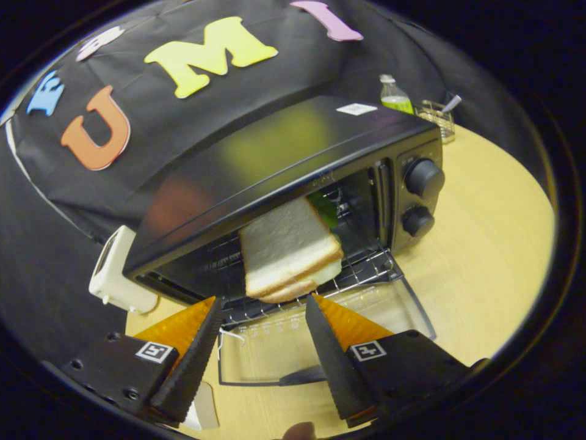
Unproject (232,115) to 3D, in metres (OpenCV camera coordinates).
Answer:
(-0.157, -0.341, 0.471)

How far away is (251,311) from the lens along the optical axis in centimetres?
22.7

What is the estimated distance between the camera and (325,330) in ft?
0.314

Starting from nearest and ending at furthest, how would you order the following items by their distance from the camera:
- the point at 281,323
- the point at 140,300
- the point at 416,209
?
the point at 416,209, the point at 281,323, the point at 140,300

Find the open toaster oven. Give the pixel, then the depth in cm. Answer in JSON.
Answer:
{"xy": [284, 153], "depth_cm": 15.6}

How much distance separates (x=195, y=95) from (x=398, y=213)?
589 mm

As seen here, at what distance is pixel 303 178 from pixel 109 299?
461 millimetres

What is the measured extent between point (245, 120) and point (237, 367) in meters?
0.633

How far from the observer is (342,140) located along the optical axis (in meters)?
0.139

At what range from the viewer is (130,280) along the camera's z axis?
133 millimetres

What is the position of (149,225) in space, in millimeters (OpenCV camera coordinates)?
(-150, 5, 173)

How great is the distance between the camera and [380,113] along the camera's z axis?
0.498 ft

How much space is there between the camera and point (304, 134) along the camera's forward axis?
0.551 feet

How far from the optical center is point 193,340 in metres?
0.076

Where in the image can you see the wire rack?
[358,269]

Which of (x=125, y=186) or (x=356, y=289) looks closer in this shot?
(x=356, y=289)

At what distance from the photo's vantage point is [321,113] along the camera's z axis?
0.635ft

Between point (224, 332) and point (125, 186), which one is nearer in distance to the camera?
point (224, 332)

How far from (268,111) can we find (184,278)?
52.5 centimetres
